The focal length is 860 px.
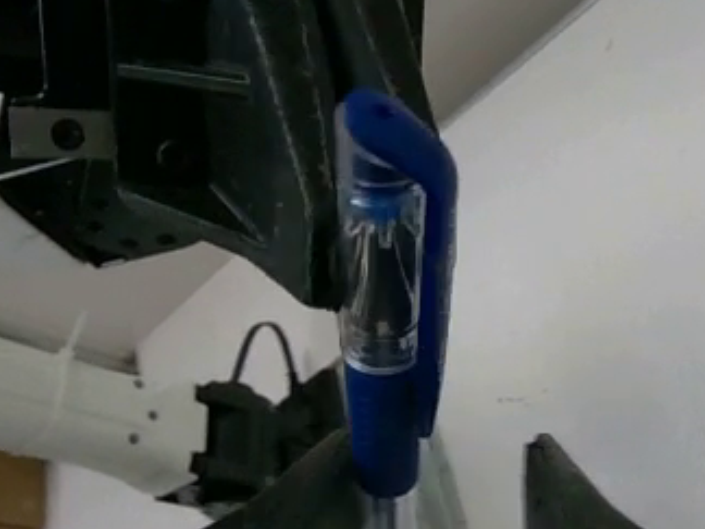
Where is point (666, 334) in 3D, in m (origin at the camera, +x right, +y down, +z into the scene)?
(0.194, 0.042, 0.508)

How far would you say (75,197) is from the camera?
0.298m

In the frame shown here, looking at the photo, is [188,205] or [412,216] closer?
[412,216]

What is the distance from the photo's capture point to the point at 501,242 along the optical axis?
0.641 meters

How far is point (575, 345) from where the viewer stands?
554 mm

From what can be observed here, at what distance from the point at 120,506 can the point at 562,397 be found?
521mm

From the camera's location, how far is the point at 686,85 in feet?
1.874

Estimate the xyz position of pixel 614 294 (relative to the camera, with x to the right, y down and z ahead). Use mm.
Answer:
(172, 20, 547)

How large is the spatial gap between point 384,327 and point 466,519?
19.24 inches

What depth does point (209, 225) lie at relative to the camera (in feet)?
0.475

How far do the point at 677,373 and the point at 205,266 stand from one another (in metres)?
0.526

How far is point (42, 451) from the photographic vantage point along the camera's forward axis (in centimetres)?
50.3

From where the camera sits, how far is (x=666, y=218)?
21.28 inches

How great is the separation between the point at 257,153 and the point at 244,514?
0.173 ft

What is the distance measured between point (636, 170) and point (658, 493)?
0.736 ft

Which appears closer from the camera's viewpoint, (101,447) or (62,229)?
(62,229)

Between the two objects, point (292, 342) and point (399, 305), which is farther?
point (292, 342)

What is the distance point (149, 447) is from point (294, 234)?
441 millimetres

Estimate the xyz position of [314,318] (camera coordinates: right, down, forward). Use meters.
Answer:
(-0.032, 0.048, 0.760)

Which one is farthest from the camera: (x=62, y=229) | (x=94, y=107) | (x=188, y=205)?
(x=62, y=229)

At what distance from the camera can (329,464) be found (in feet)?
0.412

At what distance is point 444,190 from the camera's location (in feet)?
0.346

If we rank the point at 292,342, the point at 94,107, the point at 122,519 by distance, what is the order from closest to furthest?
1. the point at 94,107
2. the point at 292,342
3. the point at 122,519
